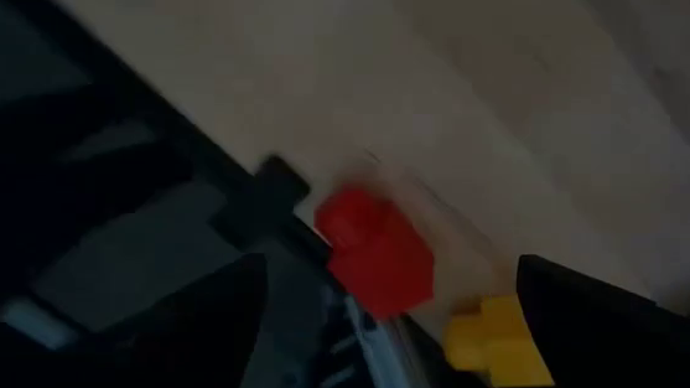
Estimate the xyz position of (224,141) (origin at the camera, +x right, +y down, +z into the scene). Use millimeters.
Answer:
(-58, -25, 195)

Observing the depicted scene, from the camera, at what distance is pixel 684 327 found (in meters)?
0.063

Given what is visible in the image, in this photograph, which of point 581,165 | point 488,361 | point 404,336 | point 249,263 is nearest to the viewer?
point 249,263

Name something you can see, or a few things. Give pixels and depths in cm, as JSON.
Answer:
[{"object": "yellow block", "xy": [492, 340], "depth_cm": 18.6}, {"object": "red block", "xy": [377, 251], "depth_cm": 16.9}]

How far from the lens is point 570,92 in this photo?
0.490ft

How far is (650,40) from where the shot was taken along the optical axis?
0.136m

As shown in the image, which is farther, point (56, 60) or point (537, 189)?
point (56, 60)

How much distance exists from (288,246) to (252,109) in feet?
0.241

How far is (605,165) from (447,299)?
0.099 m

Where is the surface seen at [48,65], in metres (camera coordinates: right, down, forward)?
(-0.142, -0.062, 0.196)

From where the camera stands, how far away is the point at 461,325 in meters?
0.198

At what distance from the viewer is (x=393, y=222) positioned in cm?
17.7

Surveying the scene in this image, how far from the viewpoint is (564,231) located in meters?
0.177

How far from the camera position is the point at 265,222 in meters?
0.205

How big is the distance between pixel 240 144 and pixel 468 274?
0.424 feet

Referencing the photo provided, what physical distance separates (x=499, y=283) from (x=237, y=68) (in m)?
0.160

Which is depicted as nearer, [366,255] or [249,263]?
[249,263]

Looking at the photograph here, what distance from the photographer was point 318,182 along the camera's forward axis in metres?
0.194
